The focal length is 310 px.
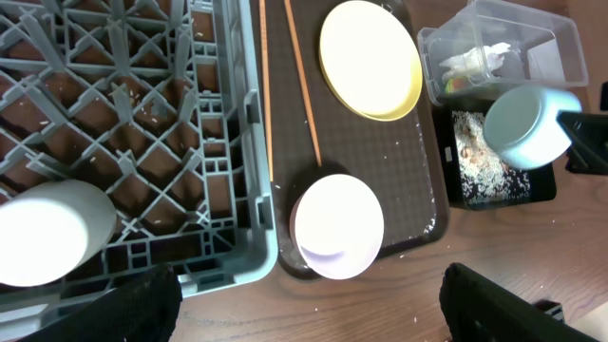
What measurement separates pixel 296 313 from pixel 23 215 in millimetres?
284

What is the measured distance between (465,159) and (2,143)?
0.60 metres

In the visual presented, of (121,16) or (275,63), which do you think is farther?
(275,63)

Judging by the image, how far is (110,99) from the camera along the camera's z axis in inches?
12.04

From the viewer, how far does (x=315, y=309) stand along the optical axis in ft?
1.26

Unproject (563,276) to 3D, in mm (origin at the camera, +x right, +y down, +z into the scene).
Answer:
(529, 217, 627)

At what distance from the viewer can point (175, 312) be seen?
9.4 cm

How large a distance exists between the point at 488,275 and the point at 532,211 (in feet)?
0.61

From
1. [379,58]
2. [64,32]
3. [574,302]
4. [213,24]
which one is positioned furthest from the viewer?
[574,302]

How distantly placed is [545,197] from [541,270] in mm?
144

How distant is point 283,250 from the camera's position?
37.2cm

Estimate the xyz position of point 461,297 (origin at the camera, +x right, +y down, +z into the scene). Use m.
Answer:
(0.042, 0.035, 0.084)

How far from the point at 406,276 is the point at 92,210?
397mm

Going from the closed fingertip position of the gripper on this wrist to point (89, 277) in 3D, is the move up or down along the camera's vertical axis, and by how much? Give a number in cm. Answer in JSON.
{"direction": "down", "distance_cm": 6.2}

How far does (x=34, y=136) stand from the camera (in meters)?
0.27

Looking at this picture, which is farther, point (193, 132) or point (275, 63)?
point (275, 63)

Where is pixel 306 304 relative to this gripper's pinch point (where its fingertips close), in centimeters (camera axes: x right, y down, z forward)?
(0.1, 13.0, 28.3)

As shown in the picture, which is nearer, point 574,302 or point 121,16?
point 121,16

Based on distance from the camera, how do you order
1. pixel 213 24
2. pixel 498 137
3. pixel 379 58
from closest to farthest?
1. pixel 213 24
2. pixel 498 137
3. pixel 379 58

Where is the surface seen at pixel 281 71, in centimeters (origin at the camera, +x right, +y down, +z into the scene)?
(-3.2, -13.0, 40.1)

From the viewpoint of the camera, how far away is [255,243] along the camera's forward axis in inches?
11.51

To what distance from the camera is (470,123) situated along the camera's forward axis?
0.56 metres

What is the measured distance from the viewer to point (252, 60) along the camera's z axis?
282 mm

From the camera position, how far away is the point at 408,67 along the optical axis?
1.613 ft

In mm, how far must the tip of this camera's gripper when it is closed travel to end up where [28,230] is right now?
199

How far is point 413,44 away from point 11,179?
0.53m

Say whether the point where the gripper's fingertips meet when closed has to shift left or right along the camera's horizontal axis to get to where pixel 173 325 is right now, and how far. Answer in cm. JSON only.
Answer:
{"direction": "left", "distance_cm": 3.9}
